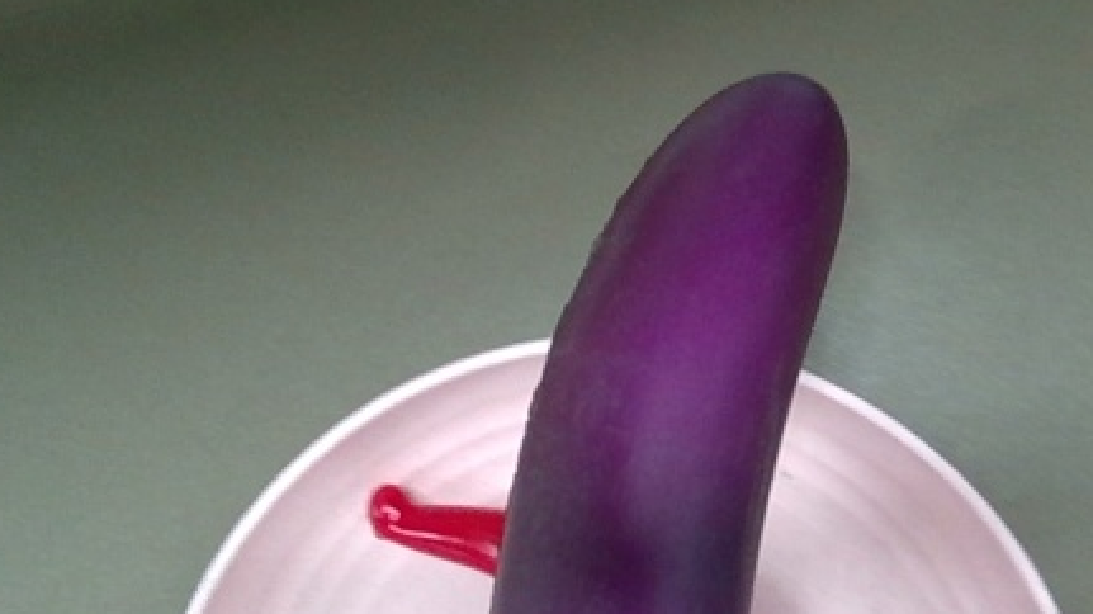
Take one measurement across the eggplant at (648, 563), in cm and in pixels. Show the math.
Actual size ≈ 3.6 cm
Edges: (503, 536), (752, 583)
Size in the image = sqrt((752 - 503)^2 + (583 - 536)^2) = 253 px
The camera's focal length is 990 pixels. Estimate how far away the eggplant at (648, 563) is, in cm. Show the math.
Depth = focal length * actual size / size in the image = 990 * 3.6 / 253 = 14.1 cm
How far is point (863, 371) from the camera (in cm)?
22.7
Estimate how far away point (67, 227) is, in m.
0.239
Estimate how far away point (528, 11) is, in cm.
23.6
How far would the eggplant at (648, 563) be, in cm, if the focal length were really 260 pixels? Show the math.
Depth = focal length * actual size / size in the image = 260 * 3.6 / 253 = 3.7 cm
